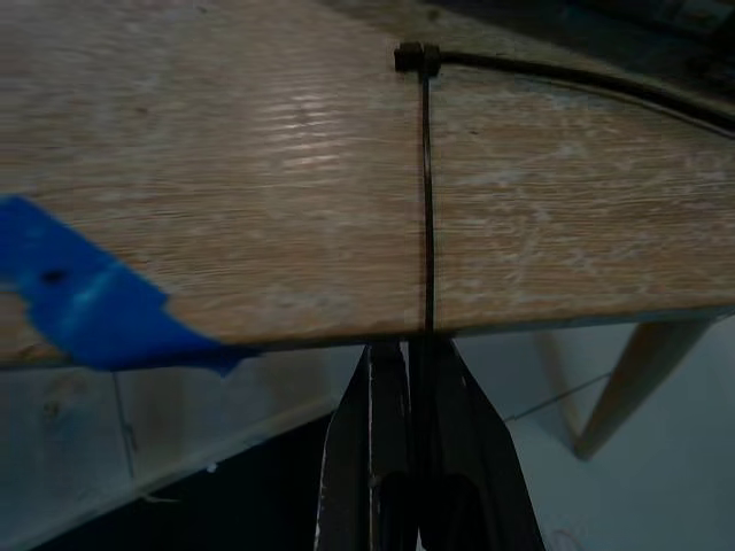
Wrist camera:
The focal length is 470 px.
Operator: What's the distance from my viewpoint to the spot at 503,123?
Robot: 12.0cm
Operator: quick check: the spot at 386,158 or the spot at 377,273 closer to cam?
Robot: the spot at 377,273
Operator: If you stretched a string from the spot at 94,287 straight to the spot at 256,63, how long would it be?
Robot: 7.8cm
